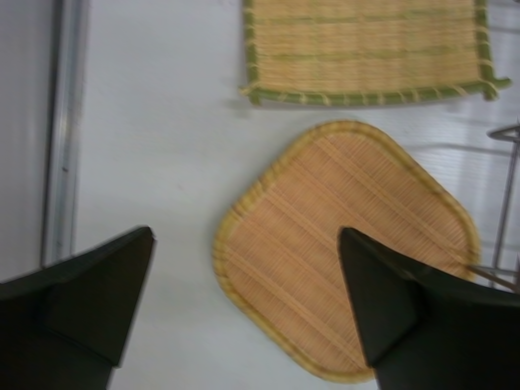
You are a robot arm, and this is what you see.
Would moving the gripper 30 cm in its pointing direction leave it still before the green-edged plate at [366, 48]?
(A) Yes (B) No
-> (B)
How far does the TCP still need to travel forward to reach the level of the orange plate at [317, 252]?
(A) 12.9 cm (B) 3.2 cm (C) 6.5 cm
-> (C)
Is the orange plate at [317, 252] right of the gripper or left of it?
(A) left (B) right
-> (B)
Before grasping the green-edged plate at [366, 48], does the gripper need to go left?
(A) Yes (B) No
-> (B)
